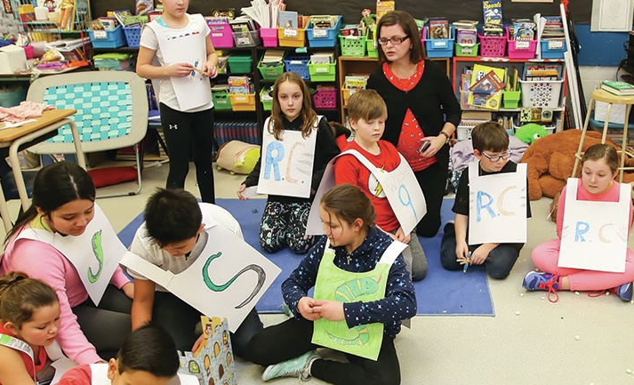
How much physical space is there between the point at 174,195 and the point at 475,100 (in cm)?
322

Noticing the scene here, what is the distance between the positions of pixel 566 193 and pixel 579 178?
2.83 feet

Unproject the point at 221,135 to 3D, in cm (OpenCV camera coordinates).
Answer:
(-78, -49, 558)

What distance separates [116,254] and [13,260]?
0.48 metres

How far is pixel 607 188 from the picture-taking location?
9.88 feet

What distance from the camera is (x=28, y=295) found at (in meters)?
2.07

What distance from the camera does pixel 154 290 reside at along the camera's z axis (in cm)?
259

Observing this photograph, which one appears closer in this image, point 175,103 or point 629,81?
point 175,103

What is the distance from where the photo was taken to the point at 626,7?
185 inches

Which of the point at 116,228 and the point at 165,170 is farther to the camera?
the point at 165,170

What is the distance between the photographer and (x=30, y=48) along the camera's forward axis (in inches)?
216

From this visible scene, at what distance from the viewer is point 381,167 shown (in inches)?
123

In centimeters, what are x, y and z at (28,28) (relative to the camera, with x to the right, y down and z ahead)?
(-240, -139, 580)

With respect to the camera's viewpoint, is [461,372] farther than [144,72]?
No

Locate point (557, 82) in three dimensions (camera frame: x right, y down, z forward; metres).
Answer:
(1.90, -0.87, 4.68)

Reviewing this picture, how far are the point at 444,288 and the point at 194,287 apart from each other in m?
1.32

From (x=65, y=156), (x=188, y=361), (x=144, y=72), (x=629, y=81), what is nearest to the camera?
(x=188, y=361)

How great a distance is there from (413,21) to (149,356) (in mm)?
2390

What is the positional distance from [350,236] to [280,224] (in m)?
1.43

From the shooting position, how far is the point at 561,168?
13.8 ft

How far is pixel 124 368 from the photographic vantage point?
1788mm

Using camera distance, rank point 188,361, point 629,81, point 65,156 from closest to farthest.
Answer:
point 188,361 < point 629,81 < point 65,156

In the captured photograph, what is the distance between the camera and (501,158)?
10.7 feet
